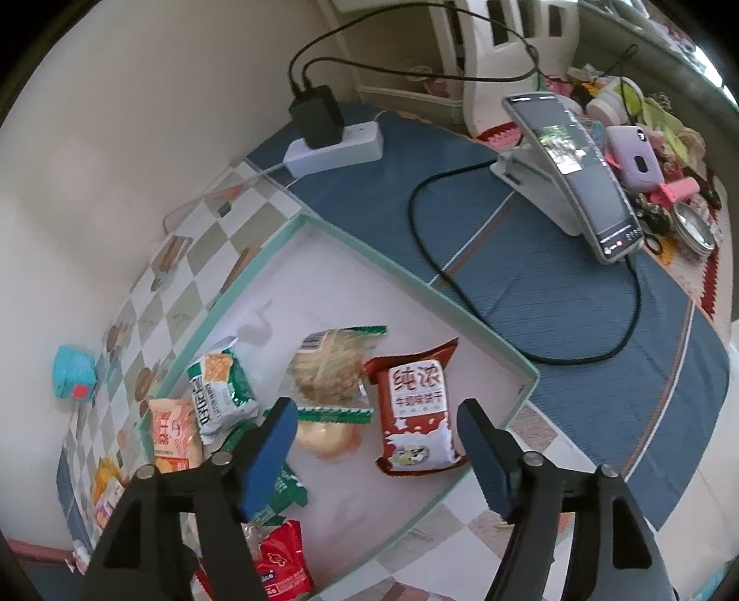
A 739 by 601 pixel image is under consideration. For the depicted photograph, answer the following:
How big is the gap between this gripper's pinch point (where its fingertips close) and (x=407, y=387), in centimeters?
3.8

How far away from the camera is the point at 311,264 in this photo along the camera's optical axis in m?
0.25

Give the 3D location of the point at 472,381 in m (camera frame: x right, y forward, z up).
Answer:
(0.064, 0.177, -0.036)

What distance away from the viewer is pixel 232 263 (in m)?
0.28

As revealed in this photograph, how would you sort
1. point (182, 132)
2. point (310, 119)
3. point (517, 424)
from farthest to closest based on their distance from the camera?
1. point (182, 132)
2. point (310, 119)
3. point (517, 424)

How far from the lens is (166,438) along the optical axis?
18.6 cm

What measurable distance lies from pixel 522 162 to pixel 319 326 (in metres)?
0.24

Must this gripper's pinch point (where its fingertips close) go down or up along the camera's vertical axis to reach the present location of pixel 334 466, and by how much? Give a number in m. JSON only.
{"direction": "down", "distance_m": 0.062}

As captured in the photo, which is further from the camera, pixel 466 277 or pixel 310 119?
pixel 310 119

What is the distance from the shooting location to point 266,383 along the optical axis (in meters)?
0.22

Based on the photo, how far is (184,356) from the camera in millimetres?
225

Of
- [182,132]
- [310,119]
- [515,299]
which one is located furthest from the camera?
[182,132]

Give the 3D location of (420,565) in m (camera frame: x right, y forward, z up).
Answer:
(0.032, 0.141, -0.164)

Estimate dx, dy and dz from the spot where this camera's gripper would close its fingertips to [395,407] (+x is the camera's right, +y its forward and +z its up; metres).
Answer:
(0.011, 0.031, -0.010)

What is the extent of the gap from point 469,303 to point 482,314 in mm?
12

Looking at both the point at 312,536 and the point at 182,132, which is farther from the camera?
the point at 182,132

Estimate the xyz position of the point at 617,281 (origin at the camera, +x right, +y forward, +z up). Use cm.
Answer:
(20.0, 16.8, 3.7)

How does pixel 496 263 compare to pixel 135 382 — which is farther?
pixel 135 382

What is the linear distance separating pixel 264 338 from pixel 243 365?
0.03 metres

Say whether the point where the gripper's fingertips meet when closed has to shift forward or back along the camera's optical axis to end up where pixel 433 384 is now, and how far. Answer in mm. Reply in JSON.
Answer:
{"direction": "forward", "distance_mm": 30}

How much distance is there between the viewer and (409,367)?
0.542 ft

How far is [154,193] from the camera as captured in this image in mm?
305

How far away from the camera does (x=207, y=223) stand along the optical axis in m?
0.33

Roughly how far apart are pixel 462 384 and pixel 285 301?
16.0 centimetres

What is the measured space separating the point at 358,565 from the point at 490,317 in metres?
0.20

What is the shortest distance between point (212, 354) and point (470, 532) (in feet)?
0.79

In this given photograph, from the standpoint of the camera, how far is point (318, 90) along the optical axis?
0.21m
